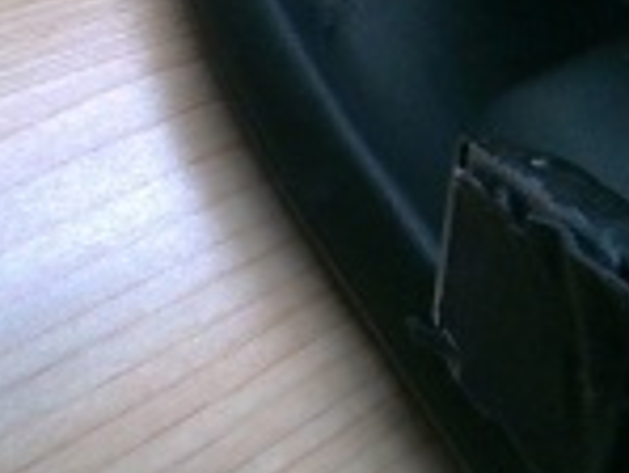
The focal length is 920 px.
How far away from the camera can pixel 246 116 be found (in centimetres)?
15.6

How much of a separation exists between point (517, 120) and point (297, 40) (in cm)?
4.7

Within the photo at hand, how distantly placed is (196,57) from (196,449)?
71 mm

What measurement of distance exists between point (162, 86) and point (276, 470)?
6.8 centimetres

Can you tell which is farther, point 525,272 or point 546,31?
point 546,31

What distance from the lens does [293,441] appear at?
0.495ft

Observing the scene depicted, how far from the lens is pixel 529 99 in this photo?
18.0cm

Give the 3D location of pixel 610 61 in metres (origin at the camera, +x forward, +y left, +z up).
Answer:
(0.190, -0.055, 0.034)

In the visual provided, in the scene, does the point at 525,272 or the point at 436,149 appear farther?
the point at 436,149

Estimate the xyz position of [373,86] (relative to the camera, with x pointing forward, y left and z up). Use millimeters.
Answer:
(162, -9, 26)

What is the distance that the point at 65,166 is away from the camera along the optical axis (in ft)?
0.486

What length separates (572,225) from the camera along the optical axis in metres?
0.086

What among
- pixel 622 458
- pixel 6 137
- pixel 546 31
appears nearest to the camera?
pixel 622 458

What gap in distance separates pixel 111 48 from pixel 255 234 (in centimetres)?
4.2

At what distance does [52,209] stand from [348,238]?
0.047 meters

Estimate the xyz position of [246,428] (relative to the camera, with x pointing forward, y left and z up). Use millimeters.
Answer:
(148, 11, -30)

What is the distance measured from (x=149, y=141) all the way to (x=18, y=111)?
0.076 feet

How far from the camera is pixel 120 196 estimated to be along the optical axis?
0.496 feet

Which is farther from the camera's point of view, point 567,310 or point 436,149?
point 436,149

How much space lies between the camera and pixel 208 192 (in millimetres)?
159

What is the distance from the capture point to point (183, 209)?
0.156 metres

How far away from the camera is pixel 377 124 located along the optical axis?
0.505 feet

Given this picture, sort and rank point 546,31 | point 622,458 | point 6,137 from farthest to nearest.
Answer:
1. point 546,31
2. point 6,137
3. point 622,458
